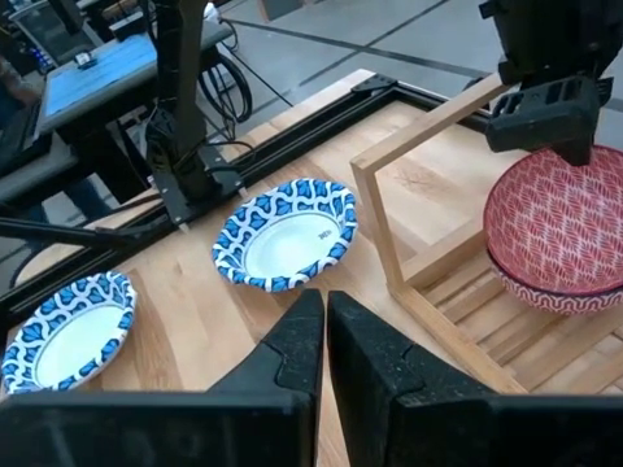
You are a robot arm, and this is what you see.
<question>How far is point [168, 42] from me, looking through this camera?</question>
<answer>Somewhere near 453 millimetres.</answer>
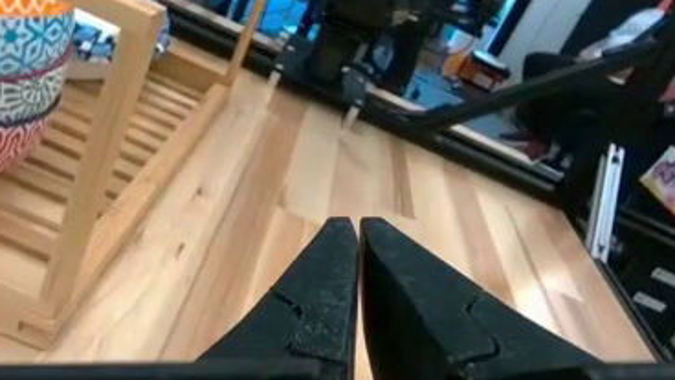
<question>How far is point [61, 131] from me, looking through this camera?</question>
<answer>Somewhere near 441 millimetres.</answer>
